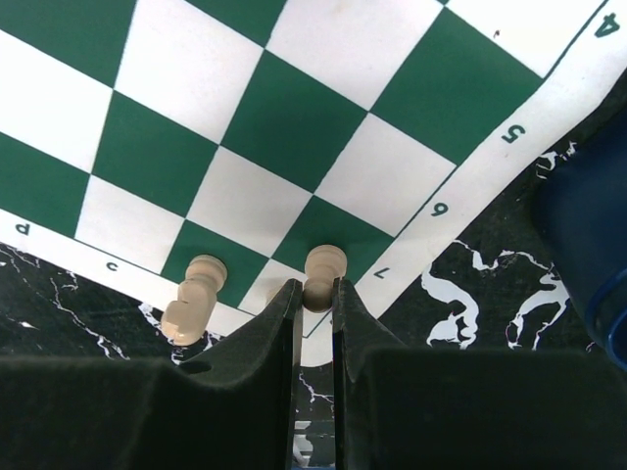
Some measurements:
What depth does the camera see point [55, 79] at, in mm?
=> 141 mm, roughly.
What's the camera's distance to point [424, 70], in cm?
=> That's 12.6 cm.
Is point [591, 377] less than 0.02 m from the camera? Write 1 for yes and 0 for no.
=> 0
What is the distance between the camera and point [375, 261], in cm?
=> 17.3 cm.
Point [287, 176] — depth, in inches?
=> The depth is 6.0 in.
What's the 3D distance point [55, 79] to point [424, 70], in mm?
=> It comes to 117 mm.
